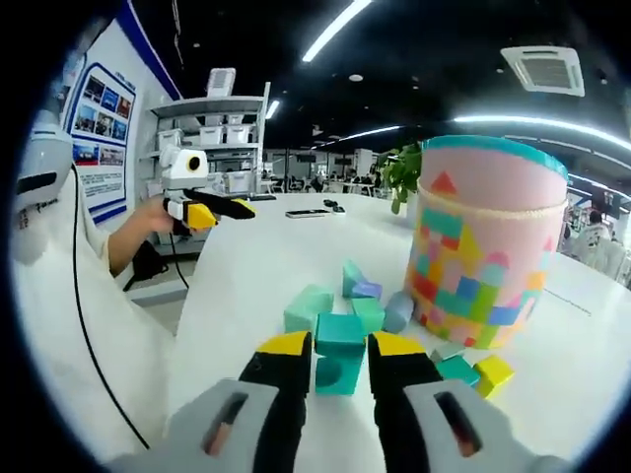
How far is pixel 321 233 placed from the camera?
0.55 metres

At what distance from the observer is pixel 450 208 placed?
0.538 ft

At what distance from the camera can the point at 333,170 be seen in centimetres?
599.7

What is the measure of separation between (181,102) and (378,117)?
4120mm

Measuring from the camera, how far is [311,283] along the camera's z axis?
291mm

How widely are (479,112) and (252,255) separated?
439.1 cm

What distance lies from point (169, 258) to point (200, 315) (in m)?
2.49

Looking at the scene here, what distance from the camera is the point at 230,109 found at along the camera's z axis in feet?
6.50

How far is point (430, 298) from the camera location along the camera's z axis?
194 mm

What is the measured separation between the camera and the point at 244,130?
76.85 inches

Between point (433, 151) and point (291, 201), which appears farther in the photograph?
point (291, 201)

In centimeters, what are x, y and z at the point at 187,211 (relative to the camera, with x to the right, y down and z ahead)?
(-18.5, -3.8, 21.6)

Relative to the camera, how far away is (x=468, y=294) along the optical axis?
6.17 inches

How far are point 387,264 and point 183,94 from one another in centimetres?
438.8

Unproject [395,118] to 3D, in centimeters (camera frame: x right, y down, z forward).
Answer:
(146.1, -284.4, 405.1)

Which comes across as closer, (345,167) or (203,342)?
(203,342)

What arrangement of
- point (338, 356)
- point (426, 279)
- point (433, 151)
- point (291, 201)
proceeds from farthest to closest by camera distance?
1. point (291, 201)
2. point (426, 279)
3. point (433, 151)
4. point (338, 356)

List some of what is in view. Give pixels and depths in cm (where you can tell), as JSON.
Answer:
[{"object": "light green block", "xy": [309, 307], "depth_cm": 18.8}, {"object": "bucket", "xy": [484, 256], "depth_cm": 14.2}, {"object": "yellow block", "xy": [493, 373]}, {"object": "teal arch block", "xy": [339, 352], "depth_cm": 11.1}, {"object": "grey cylinder", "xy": [398, 311], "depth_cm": 18.9}]
